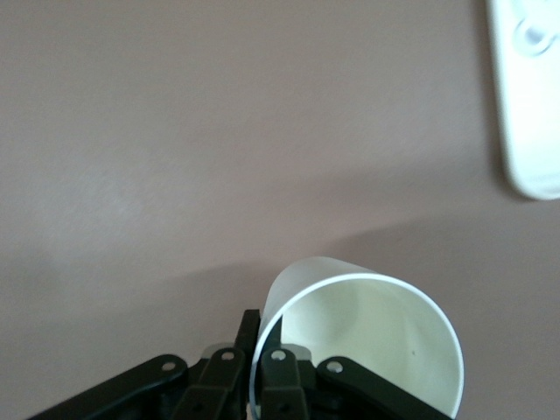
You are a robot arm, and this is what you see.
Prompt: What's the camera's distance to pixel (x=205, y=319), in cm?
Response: Roughly 28.3cm

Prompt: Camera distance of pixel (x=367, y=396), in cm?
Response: Roughly 9.7cm

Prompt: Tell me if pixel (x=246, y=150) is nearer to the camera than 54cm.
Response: Yes

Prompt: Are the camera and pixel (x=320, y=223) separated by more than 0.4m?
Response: No

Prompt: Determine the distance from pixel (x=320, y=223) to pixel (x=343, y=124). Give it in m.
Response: Roughly 0.083m

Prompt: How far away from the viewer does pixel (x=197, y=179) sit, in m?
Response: Roughly 0.274m

